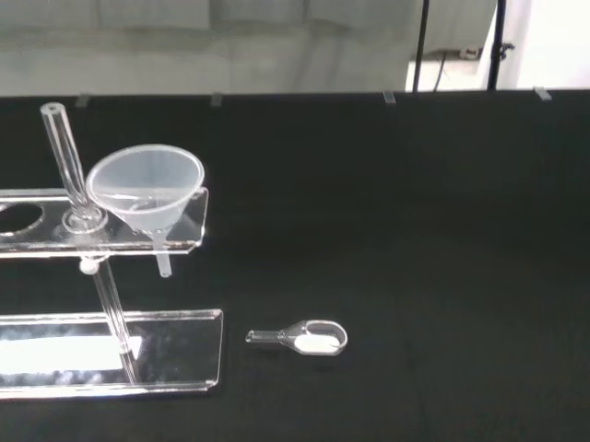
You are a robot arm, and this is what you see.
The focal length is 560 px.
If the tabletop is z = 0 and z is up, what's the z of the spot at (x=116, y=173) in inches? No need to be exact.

8 inches

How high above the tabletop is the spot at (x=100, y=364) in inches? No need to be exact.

0 inches

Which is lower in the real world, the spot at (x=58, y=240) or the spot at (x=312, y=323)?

the spot at (x=312, y=323)

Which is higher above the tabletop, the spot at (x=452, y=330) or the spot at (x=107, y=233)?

the spot at (x=107, y=233)

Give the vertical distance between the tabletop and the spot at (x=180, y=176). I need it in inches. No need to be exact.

8 inches

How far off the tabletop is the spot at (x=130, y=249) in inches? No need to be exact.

7 inches

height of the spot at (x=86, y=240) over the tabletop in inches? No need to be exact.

7 inches

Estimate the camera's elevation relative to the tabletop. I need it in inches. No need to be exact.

19 inches

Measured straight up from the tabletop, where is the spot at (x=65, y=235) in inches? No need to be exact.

7 inches

